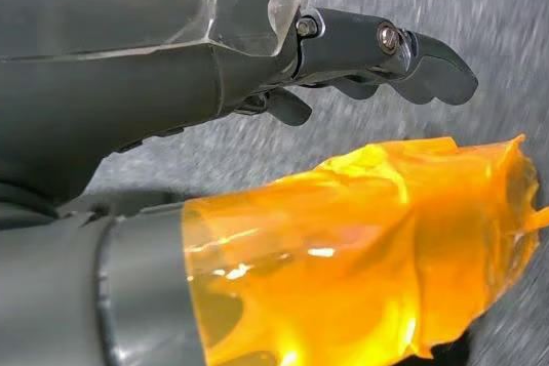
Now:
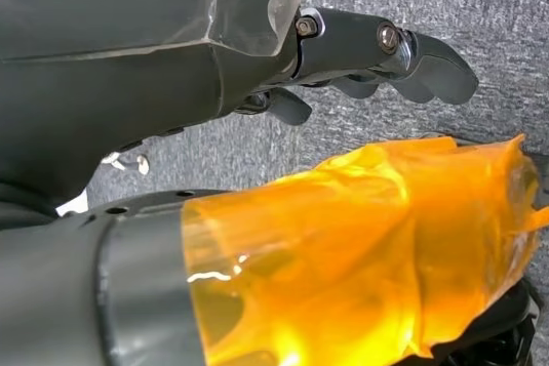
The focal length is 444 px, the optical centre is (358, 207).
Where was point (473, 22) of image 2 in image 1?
[485, 34]
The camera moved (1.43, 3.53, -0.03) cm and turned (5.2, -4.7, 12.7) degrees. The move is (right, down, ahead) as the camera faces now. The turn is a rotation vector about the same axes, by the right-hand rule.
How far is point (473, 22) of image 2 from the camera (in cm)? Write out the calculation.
Match in image 1: (485, 34)
Lens distortion: small
With the camera's turn undone = (485, 34) rotated by (-5.2, 4.7, -12.7) degrees = (483, 48)
Parallax in y = 48 - 22 = 26 px
Pixels from centre = 48 - 207 = -159 px
Depth = (focal length * move down - pixels from centre * move ahead) / parallax = (444 * 3.53 - (-159) * (-0.03)) / 26 = (1567.32 - 4.77) / 26 = 1562.55 / 26 = 60.1 cm
